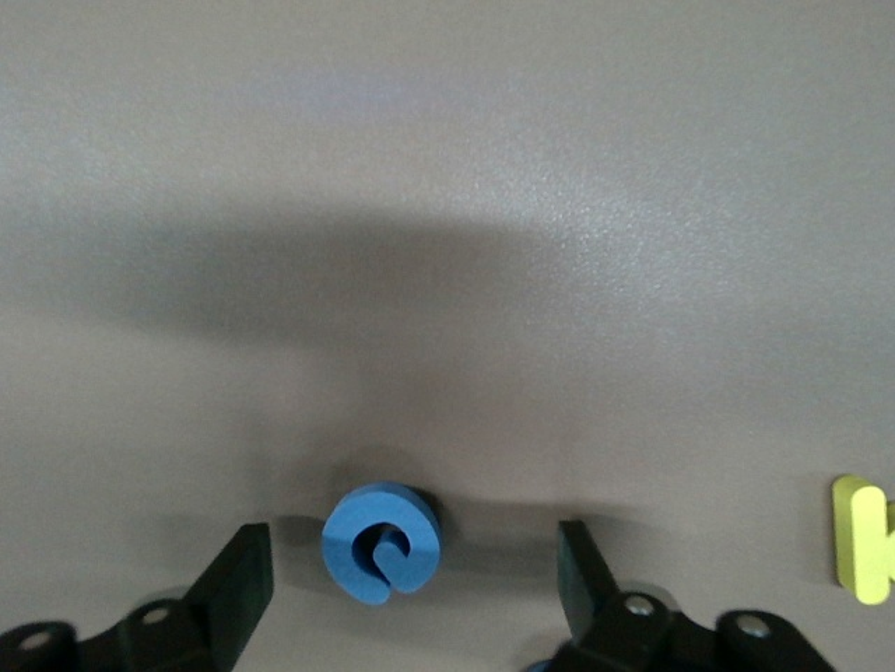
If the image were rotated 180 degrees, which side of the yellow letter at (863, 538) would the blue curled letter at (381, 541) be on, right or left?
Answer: Right.
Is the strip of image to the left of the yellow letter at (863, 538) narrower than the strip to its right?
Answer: No.
